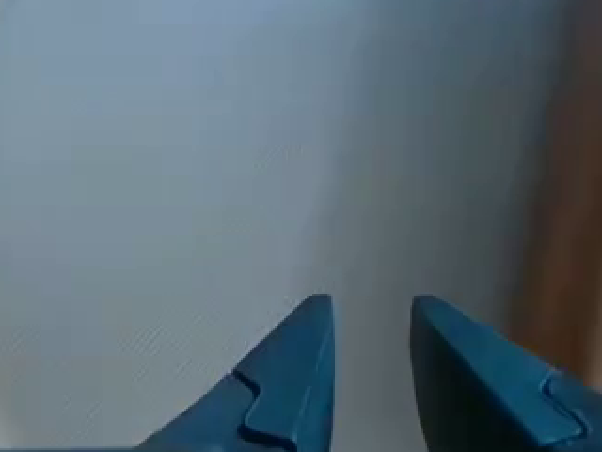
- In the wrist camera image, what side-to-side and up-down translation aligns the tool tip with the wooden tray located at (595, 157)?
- Right: 6.9 cm, up: 0.9 cm
